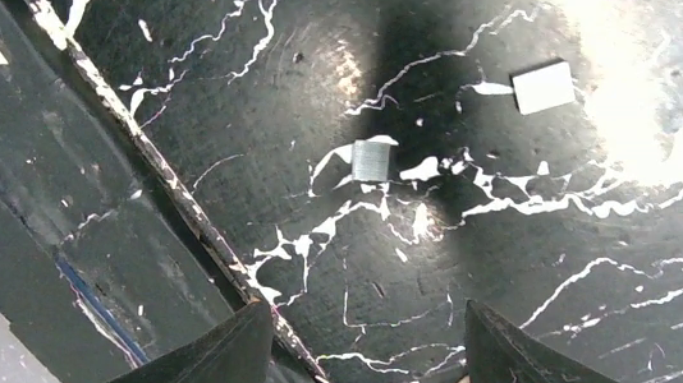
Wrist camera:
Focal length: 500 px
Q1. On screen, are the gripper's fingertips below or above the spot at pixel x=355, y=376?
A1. above

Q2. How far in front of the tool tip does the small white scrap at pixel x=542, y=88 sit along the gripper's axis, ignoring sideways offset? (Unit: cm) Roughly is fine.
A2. 6 centimeters

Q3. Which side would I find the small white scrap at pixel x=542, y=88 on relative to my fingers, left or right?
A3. right

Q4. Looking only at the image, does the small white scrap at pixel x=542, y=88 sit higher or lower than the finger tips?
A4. higher

